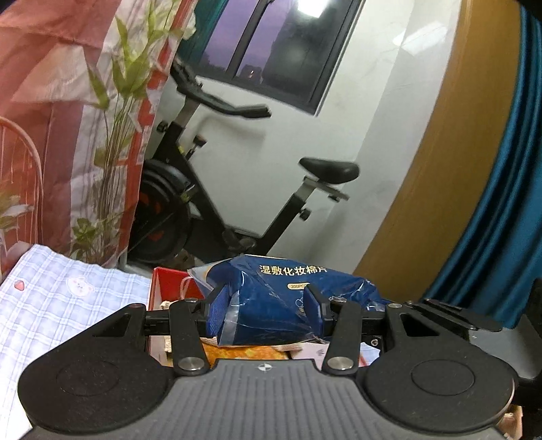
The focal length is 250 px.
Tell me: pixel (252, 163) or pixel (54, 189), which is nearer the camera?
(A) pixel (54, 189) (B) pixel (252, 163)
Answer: A
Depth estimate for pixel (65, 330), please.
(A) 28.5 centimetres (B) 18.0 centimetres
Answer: A
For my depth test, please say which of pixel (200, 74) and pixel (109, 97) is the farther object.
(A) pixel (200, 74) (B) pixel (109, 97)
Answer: A
